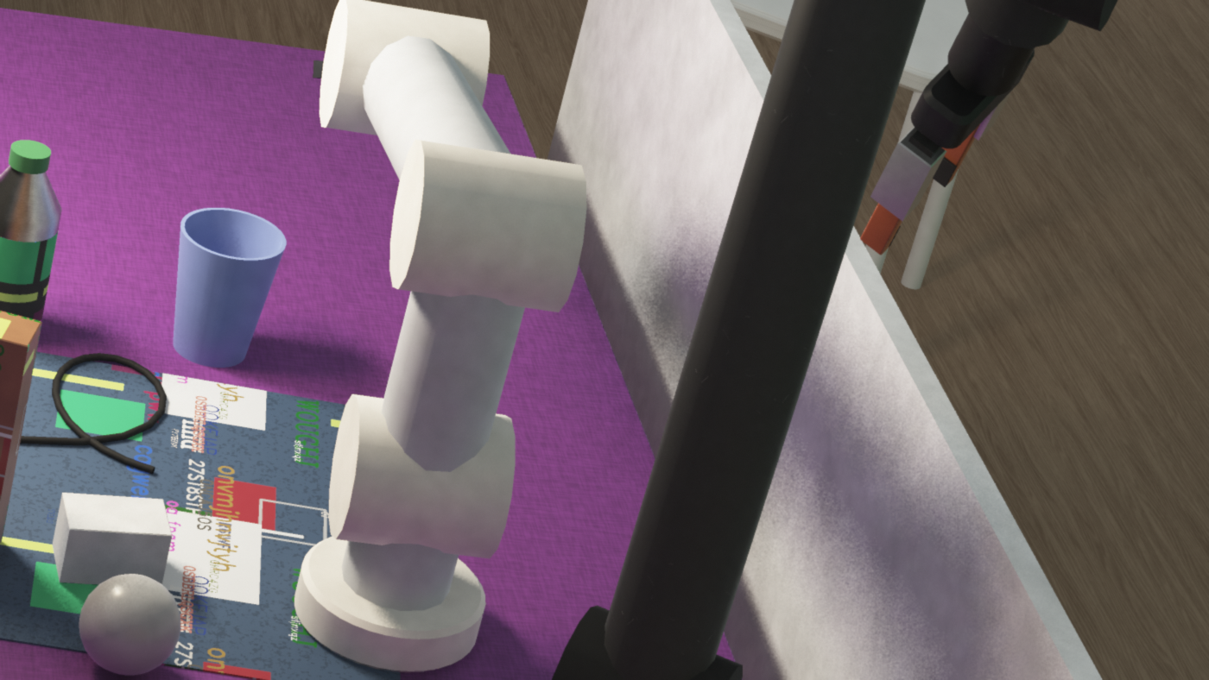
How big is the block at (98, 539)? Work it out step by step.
Real size ≈ 8.0 cm
Opposite edges: (54, 537), (169, 544)
Size in the image = √((169 - 54)² + (544 - 537)²) = 115 px
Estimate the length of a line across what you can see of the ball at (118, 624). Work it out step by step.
Real size ≈ 6.5 cm
Opposite edges: (79, 624), (180, 624)
Size in the image = 180 - 79 = 101 px
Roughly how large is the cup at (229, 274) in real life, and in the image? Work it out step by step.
Real size ≈ 12.3 cm
Opposite edges: (224, 367), (234, 210)
Size in the image = √((234 - 224)² + (367 - 210)²) = 157 px
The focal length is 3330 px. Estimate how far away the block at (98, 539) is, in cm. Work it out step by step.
Distance from the camera = focal length · real size / size in the image = 3330 · 8.0 / 115 = 231.7 cm
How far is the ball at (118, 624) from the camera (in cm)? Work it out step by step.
Distance from the camera = focal length · real size / size in the image = 3330 · 6.5 / 101 = 214.3 cm
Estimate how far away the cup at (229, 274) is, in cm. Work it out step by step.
Distance from the camera = focal length · real size / size in the image = 3330 · 12.3 / 157 = 260.9 cm
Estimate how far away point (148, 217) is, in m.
2.782
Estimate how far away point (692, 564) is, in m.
1.945
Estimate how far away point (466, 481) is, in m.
2.240
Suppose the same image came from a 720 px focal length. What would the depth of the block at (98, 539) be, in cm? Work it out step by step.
Distance from the camera = focal length · real size / size in the image = 720 · 8.0 / 115 = 50.1 cm
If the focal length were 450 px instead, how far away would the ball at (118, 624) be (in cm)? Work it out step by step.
Distance from the camera = focal length · real size / size in the image = 450 · 6.5 / 101 = 29.0 cm
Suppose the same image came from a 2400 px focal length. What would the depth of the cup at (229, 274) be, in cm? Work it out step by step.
Distance from the camera = focal length · real size / size in the image = 2400 · 12.3 / 157 = 188.0 cm
